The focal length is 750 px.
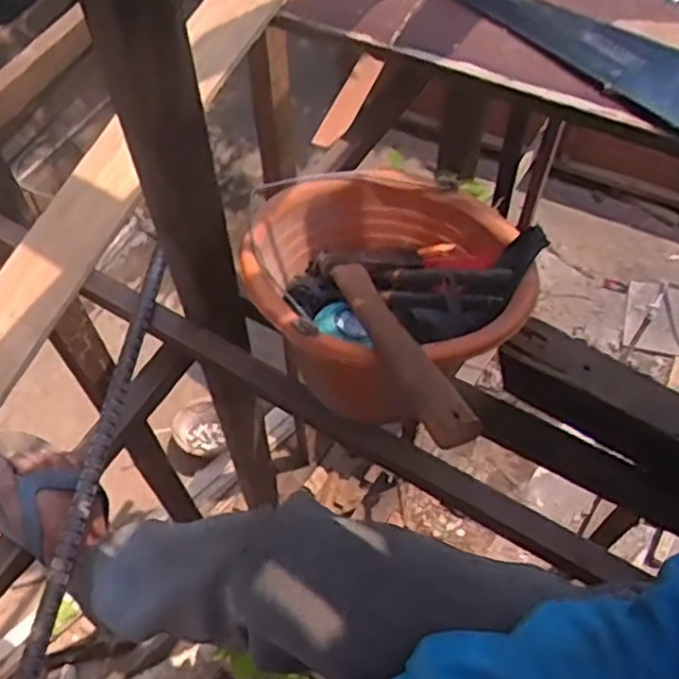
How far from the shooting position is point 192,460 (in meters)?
2.804

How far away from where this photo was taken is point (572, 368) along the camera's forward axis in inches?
27.31

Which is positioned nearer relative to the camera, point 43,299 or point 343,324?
point 343,324

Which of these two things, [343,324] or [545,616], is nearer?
[545,616]

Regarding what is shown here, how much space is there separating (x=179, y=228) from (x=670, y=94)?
0.554 metres

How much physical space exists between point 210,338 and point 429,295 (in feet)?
0.822

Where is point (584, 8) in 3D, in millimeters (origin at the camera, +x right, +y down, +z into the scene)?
(289, -390, 939)

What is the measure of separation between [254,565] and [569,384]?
369 millimetres

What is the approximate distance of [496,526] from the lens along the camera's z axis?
2.352ft

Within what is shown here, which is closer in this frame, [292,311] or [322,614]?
[322,614]

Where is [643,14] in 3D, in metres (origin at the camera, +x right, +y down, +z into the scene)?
(0.345, -0.367, 0.903)

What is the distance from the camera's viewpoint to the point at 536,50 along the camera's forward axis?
914 millimetres

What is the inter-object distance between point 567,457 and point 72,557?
49.1cm

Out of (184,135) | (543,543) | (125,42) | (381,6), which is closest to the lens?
(125,42)

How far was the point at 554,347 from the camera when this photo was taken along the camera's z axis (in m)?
0.696

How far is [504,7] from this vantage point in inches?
37.02

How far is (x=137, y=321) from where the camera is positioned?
817 mm

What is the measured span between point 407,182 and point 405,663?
47.2 centimetres

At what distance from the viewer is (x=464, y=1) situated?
0.983 metres

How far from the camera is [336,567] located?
45.1cm

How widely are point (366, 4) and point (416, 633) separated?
2.823 ft

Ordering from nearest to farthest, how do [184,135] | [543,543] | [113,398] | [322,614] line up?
[322,614] < [184,135] < [543,543] < [113,398]

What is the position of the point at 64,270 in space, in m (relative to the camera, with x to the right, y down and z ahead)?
(-0.318, -0.078, 0.854)
